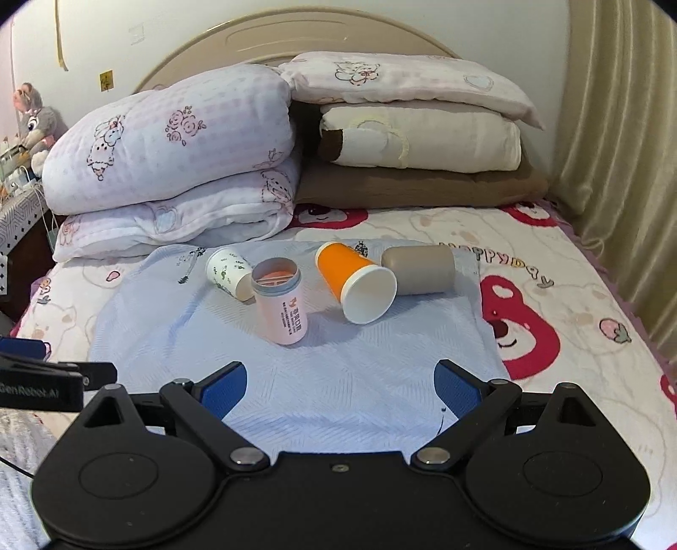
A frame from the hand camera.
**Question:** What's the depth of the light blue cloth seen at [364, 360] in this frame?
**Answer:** Maybe 41.6 cm.

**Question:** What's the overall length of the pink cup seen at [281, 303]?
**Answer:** 12.1 cm.

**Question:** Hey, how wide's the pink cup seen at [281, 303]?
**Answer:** roughly 5.8 cm

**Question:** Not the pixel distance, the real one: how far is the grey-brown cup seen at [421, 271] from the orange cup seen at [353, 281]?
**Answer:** Around 11.2 cm.

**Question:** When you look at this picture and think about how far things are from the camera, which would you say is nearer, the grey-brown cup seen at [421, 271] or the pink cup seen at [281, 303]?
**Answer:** The pink cup is closer to the camera.

